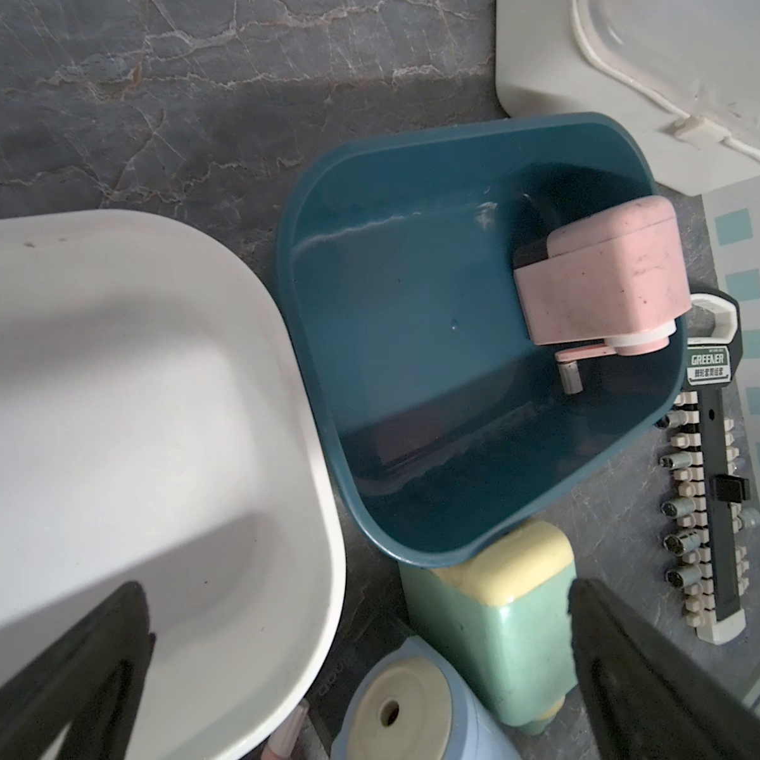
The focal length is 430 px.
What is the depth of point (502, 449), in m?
0.252
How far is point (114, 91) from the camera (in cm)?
18.6
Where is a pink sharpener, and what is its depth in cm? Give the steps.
Position in the image: (603, 286)
Edges: (575, 221), (644, 352)
Span in pixels = sqrt((644 - 575)^2 + (352 - 221)^2) = 148 px
Real span ≈ 7.9 cm
Depth = focal length * real span / span in pixels = 430 * 7.9 / 148 = 23.0 cm
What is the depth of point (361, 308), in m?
0.232
